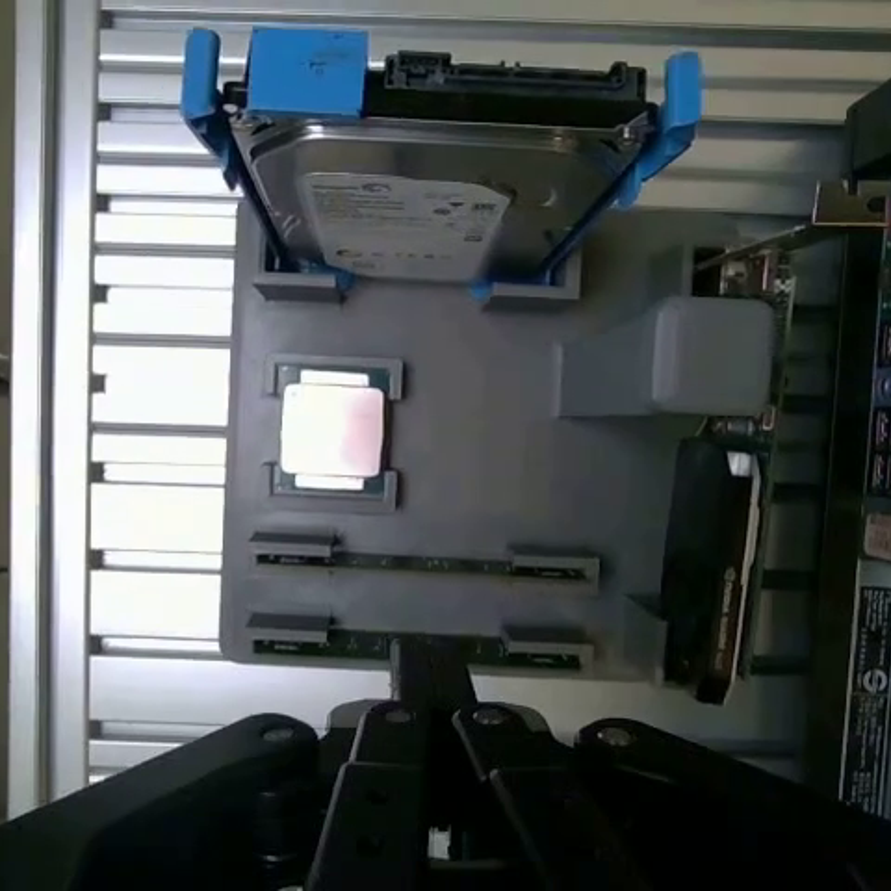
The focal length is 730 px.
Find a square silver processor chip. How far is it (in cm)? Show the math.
Position in the image: (331, 426)
Opposite edges: (280, 432), (382, 437)
Size in pixels = √((382 − 280)² + (437 − 432)²) = 102 px
True size ≈ 4.2 cm
Distance = focal length × true size / size in pixels = 730 × 4.2 / 102 = 30.1 cm
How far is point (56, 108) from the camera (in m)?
0.326
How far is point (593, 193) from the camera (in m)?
0.201
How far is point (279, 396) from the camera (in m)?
0.312
